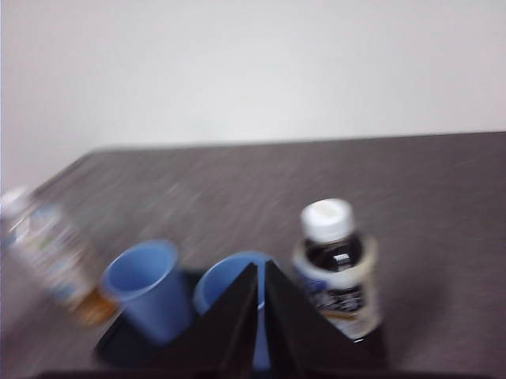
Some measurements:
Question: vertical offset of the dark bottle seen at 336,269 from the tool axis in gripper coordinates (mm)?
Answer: It's 70 mm down in the gripper's frame.

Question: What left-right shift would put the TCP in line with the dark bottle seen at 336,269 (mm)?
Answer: Just about 53 mm right.

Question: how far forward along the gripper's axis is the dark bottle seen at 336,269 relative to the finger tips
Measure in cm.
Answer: I'd say 10.6 cm.

